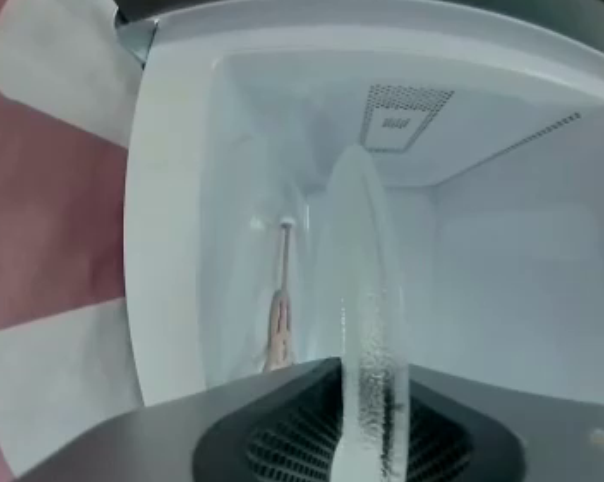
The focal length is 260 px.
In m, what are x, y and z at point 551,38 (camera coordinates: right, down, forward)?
(0.086, -0.076, 0.053)

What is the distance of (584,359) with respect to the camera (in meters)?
0.080

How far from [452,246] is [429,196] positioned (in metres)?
0.074

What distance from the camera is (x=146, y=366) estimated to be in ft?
0.284

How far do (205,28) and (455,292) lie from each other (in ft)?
1.016

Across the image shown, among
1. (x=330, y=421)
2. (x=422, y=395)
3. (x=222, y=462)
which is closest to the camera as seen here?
(x=222, y=462)

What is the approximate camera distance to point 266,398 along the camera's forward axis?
0.254ft

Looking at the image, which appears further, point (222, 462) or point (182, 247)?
point (182, 247)

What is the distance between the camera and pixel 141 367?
8.7 centimetres

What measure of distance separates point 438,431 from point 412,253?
27.4 cm

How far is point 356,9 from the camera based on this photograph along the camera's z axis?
0.067 m

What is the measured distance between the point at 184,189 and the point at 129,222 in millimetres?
24

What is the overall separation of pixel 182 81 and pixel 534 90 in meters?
0.133

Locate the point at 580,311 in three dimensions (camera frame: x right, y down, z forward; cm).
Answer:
(14.4, 3.8, 8.7)

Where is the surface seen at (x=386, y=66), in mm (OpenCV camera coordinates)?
(28, -63, 80)

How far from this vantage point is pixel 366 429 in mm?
89

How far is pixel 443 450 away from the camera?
0.189 feet

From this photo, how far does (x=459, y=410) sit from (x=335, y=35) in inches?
4.89

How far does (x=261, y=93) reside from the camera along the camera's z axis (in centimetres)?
10.4

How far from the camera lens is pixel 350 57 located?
77 millimetres

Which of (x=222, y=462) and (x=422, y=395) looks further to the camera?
(x=422, y=395)

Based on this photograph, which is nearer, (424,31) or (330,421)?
(424,31)

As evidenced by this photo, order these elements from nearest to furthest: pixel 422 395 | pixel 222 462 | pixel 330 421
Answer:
pixel 222 462, pixel 422 395, pixel 330 421
